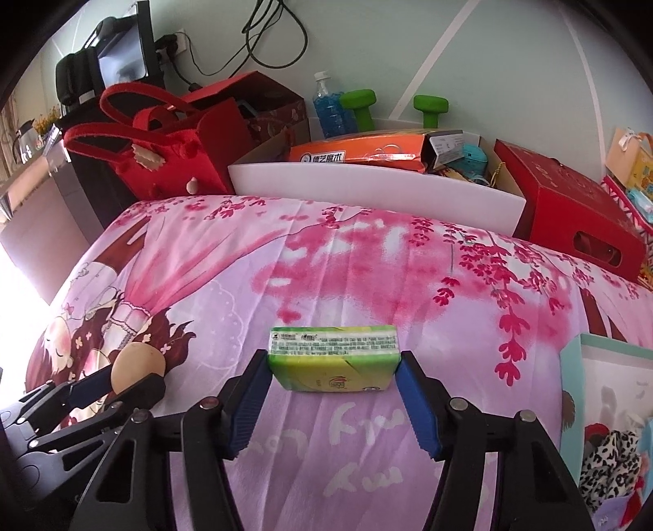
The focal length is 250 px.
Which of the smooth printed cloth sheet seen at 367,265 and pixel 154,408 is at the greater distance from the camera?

the smooth printed cloth sheet seen at 367,265

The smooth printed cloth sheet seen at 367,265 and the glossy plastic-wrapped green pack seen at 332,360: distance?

around 11.8 cm

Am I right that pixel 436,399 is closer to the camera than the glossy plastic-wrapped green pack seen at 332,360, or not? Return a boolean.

true

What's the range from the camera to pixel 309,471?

around 11.5 cm

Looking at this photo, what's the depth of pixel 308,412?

around 14.0 cm

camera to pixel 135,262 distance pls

around 24.2 cm

